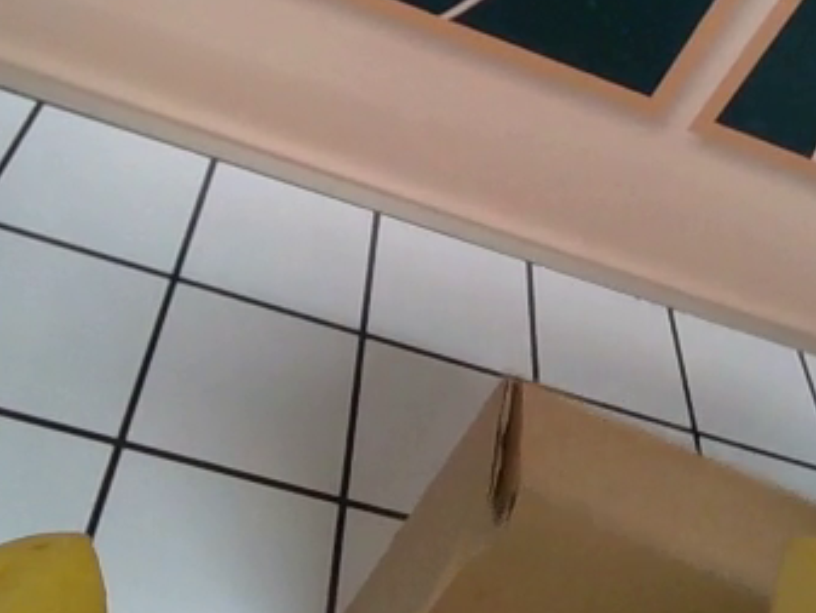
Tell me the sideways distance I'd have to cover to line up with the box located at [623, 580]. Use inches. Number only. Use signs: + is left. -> -2.3
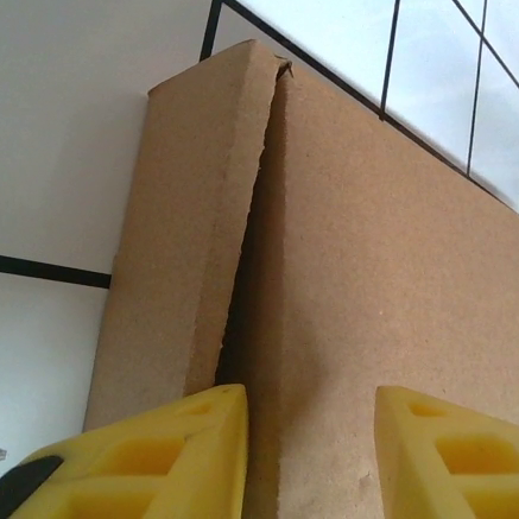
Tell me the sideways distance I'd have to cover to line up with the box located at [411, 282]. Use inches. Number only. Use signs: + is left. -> -1.2
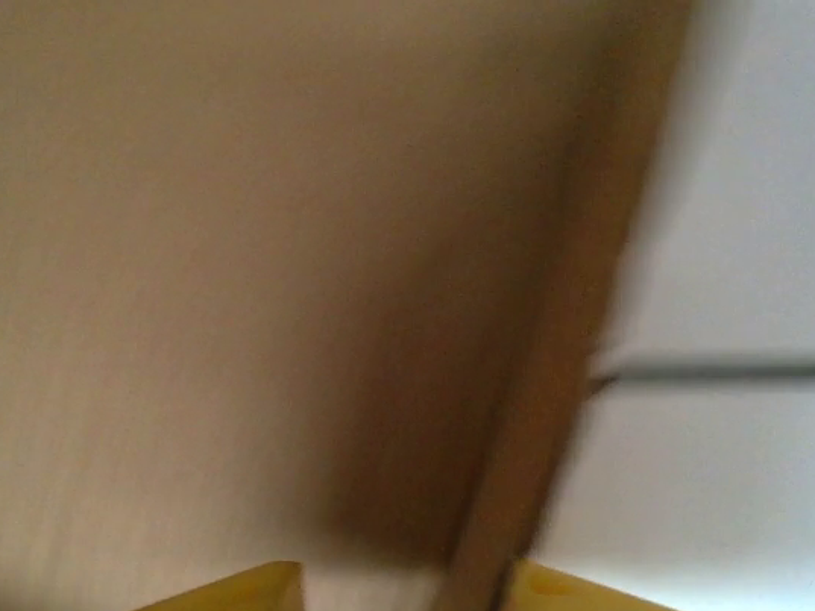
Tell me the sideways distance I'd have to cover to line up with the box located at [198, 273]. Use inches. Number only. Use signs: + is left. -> +1.5
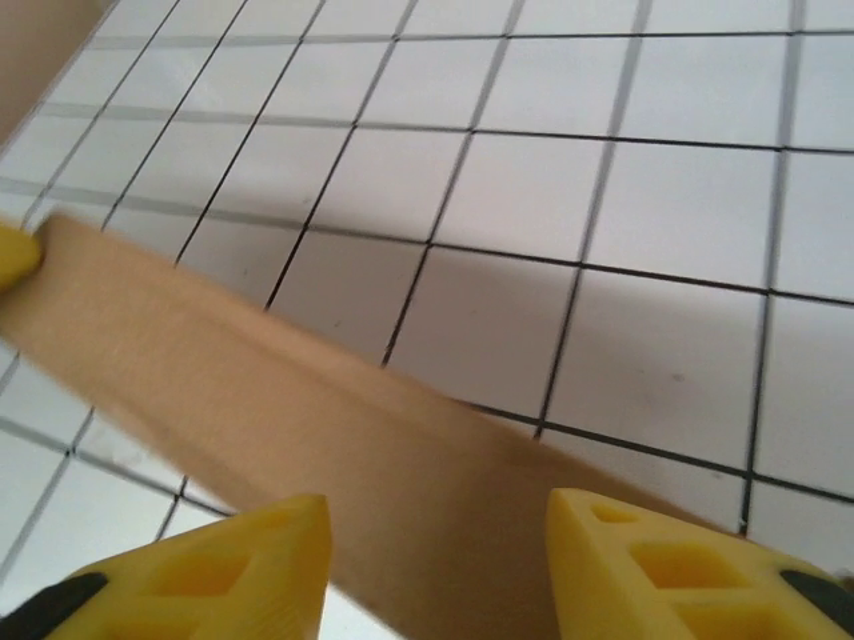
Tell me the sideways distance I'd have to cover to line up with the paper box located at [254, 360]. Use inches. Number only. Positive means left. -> +2.1
